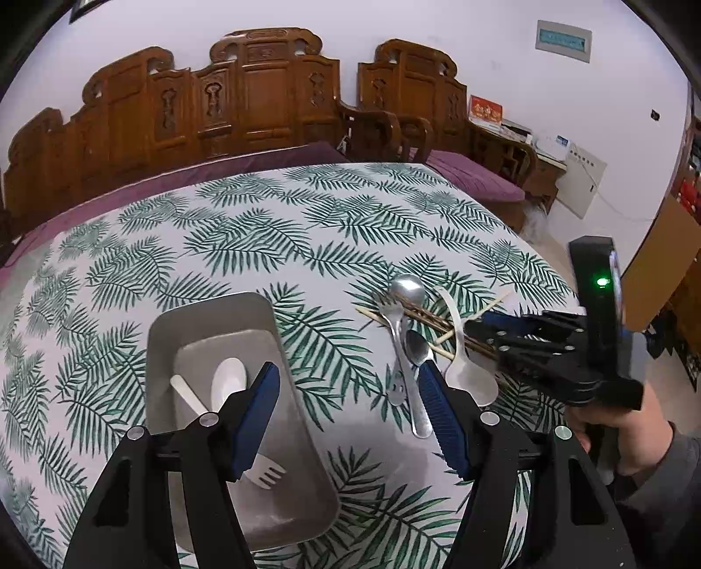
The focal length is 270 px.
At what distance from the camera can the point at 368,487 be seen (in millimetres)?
177

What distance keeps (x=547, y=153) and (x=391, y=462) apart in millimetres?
1972

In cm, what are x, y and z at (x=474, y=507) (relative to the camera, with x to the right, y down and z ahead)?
(2.9, 4.9, 4.4)

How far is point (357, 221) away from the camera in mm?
443

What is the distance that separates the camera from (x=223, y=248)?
1.200 ft

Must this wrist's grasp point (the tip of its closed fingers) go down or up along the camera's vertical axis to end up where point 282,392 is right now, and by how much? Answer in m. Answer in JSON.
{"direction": "down", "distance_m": 0.051}

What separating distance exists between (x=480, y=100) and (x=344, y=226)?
1.616 meters

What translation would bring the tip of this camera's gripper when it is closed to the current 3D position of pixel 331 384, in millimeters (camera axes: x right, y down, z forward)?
(-17, 46, 110)

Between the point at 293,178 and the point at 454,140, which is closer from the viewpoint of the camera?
the point at 293,178

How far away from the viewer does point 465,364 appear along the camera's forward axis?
0.264 meters

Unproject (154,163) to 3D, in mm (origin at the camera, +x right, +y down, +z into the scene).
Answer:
(-897, -615, 874)

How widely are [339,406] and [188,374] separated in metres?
0.152

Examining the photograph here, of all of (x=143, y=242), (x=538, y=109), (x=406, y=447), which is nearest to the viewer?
(x=406, y=447)

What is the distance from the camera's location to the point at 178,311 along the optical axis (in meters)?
0.216

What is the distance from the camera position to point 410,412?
0.225 meters

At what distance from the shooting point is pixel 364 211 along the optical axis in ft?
1.550

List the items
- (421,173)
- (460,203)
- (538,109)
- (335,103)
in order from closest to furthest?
(460,203) → (421,173) → (335,103) → (538,109)

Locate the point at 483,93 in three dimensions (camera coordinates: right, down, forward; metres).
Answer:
(0.858, -1.319, 1.197)

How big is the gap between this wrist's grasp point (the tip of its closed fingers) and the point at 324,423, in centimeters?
11.3

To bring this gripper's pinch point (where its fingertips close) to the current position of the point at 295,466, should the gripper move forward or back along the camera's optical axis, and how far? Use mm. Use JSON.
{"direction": "forward", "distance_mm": 51}

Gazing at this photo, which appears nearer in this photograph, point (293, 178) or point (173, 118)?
point (293, 178)

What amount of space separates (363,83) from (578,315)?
1.391 metres

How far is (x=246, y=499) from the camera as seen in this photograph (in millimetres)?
156

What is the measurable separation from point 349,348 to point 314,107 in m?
1.230

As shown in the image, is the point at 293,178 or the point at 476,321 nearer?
the point at 476,321

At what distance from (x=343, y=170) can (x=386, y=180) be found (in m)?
0.114

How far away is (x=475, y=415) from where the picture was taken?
0.262ft
